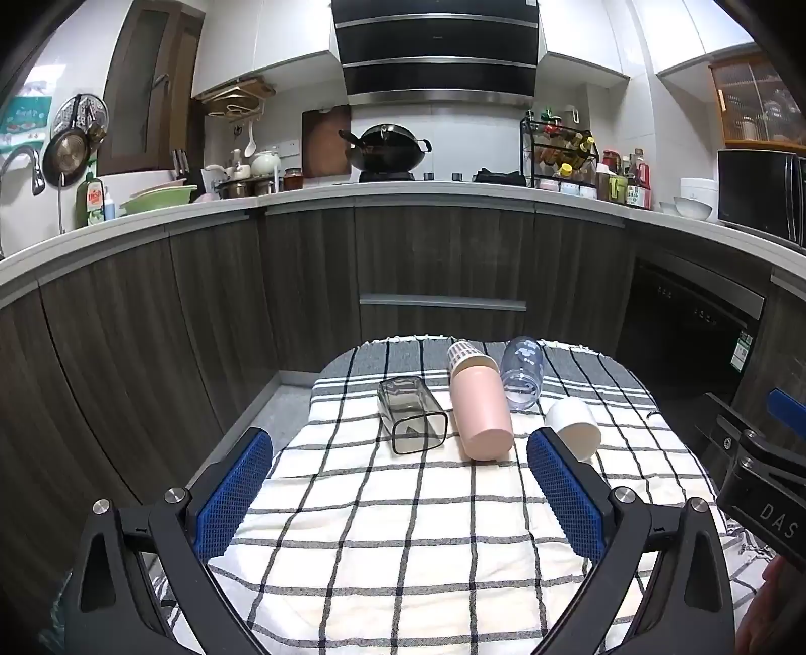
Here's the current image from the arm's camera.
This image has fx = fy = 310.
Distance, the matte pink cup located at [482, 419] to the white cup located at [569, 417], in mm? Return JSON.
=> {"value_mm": 104}
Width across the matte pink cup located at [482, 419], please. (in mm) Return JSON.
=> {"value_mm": 66}
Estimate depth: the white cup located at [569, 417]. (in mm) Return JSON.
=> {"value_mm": 311}
